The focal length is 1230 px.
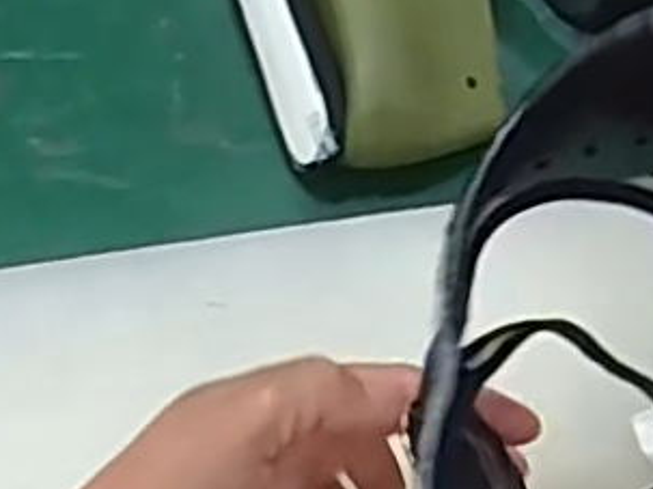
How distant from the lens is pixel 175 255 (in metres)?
0.531

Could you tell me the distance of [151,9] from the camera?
25.81 inches

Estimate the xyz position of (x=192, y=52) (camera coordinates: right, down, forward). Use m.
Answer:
(-0.069, -0.100, 0.638)

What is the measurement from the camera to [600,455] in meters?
0.493

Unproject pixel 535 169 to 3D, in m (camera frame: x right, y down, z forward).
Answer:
(0.054, -0.020, 0.319)

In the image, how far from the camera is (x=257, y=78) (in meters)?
0.624

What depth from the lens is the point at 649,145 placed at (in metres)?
0.311

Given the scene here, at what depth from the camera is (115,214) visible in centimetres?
59.0

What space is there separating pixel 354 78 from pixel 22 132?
17.8 cm

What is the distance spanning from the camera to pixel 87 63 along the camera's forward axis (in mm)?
639

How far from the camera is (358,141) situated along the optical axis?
22.04 inches

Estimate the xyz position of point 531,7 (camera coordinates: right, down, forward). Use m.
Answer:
(0.109, -0.126, 0.647)

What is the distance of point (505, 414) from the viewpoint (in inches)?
15.66
